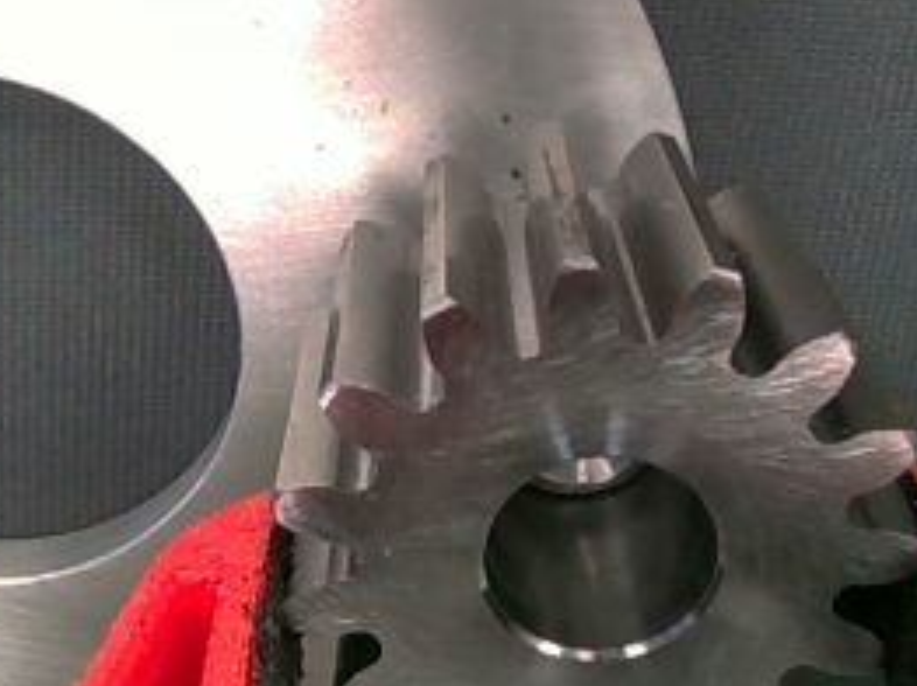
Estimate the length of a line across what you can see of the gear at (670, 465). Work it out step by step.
Physical span: about 3.8 cm
Edge pixels: (280, 478), (913, 457)
Span in pixels = sqrt((913 - 280)^2 + (478 - 457)^2) = 633 px
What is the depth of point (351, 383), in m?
0.079
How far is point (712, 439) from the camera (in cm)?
8.0
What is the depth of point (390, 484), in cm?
8.1
